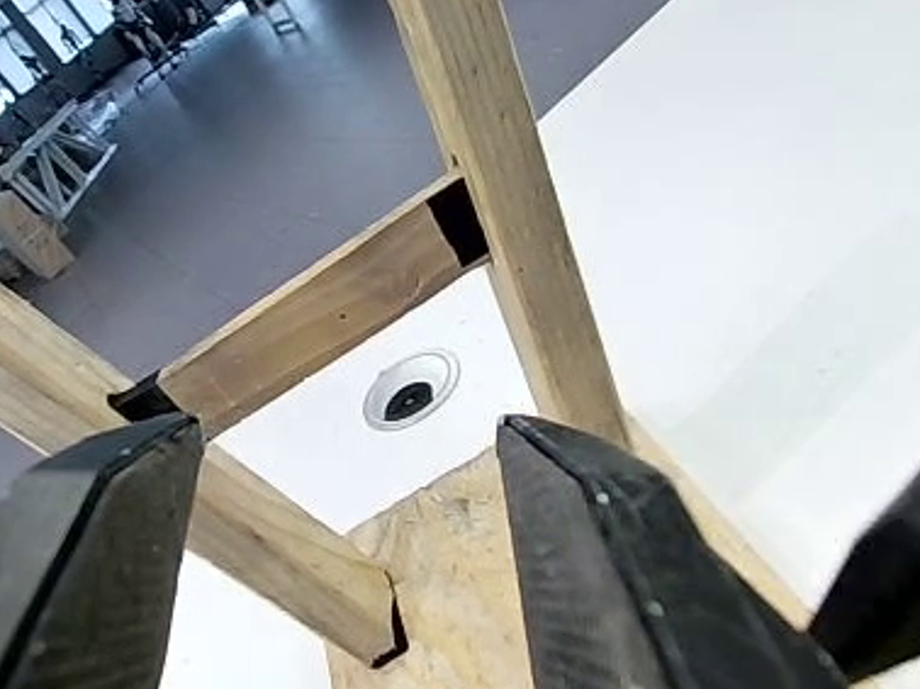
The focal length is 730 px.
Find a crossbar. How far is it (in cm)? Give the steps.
Position in the image: (320, 303)
Edge pixels: (307, 273), (355, 346)
Span in the image = sqrt((355 - 307)^2 + (346 - 273)^2) = 87 px
Real span: about 2.1 cm
Distance from the camera = focal length * real span / span in the image = 730 * 2.1 / 87 = 17.6 cm
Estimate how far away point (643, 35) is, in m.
0.464
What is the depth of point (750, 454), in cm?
23.0
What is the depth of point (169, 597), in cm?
9.0
